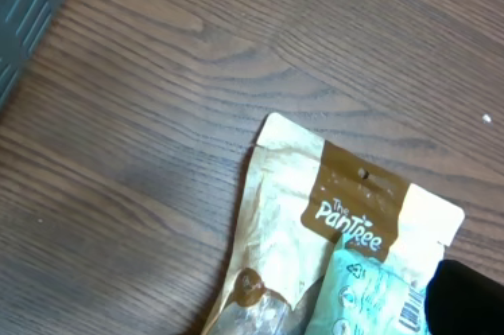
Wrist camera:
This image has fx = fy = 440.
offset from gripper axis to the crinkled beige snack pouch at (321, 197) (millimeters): 82 right and 90 down
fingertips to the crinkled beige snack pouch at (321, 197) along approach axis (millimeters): 163
